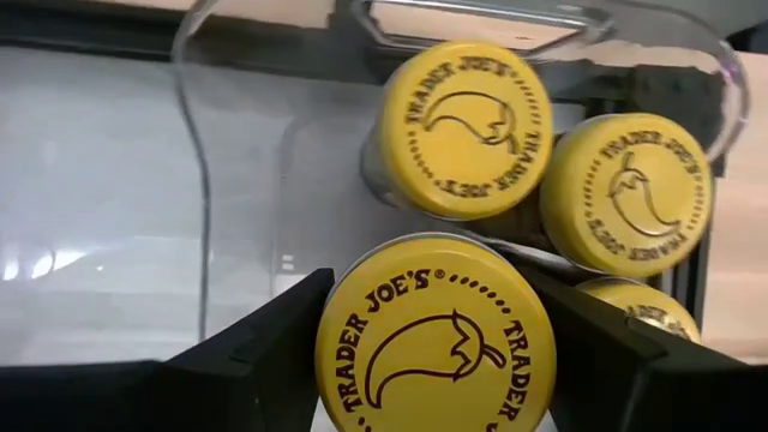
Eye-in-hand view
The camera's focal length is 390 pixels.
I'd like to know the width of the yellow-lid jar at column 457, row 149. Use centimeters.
It's about 4.9 cm across.
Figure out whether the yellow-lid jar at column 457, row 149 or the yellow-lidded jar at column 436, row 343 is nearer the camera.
The yellow-lidded jar is closest.
